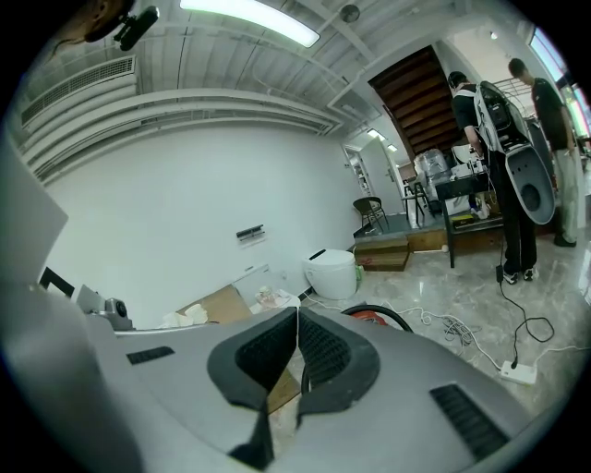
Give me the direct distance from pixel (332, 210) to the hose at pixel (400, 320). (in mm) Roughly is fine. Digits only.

1927

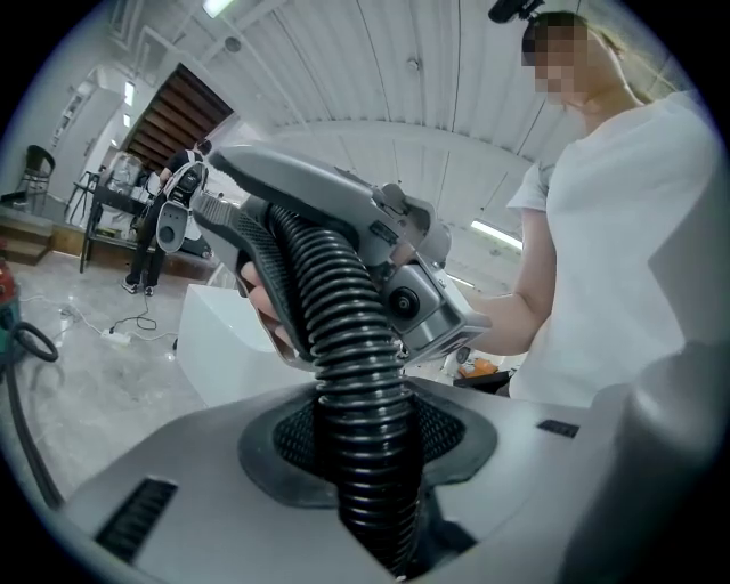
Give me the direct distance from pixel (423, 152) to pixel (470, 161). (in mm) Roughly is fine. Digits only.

591

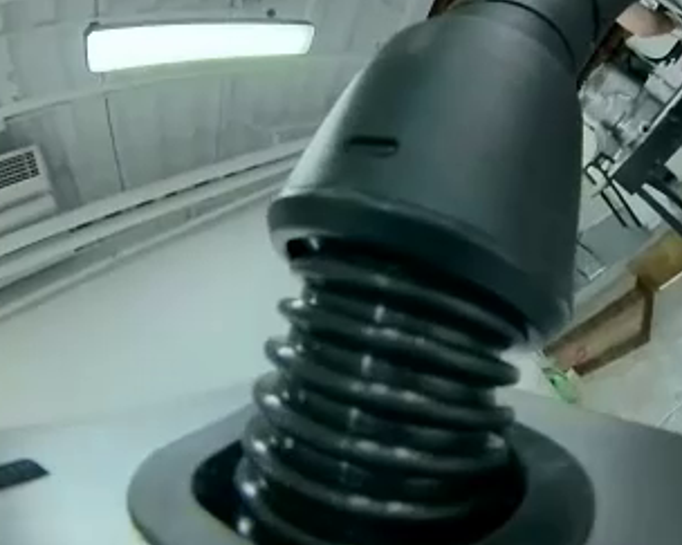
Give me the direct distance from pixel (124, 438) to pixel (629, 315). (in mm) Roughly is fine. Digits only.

2931

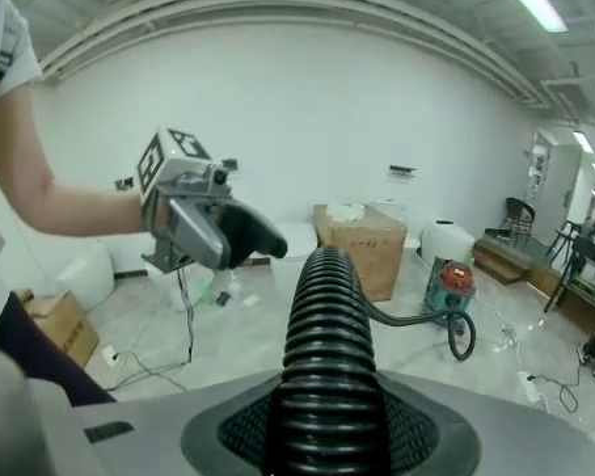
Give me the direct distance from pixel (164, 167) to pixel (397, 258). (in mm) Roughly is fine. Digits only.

1464

